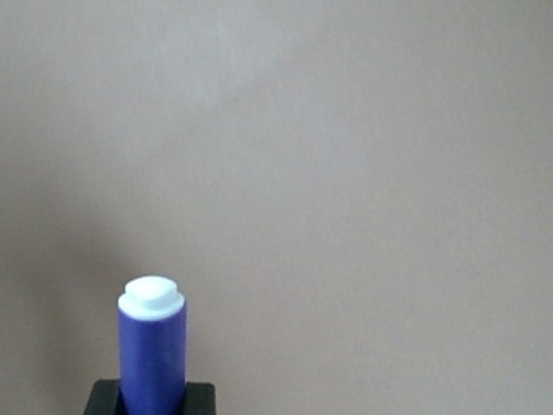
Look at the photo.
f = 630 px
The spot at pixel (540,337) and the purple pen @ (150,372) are 31 cm apart.
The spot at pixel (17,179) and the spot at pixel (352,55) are 19 cm apart.
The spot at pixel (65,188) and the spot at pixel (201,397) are 21 cm apart.
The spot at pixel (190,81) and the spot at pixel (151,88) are 2 cm apart.
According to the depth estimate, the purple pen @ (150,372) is 14 cm from the camera.
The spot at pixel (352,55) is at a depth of 35 cm.
